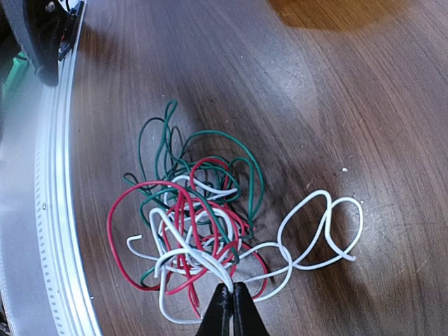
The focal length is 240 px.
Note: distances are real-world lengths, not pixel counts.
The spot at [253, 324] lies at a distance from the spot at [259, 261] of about 8cm.
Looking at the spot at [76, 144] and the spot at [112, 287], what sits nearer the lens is the spot at [112, 287].
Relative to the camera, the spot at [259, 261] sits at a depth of 14cm.
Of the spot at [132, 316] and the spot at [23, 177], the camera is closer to the spot at [132, 316].
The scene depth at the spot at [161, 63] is 22cm.
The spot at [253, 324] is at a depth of 6cm.
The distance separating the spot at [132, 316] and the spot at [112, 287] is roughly 4cm.
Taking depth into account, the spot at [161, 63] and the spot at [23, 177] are 37cm apart.
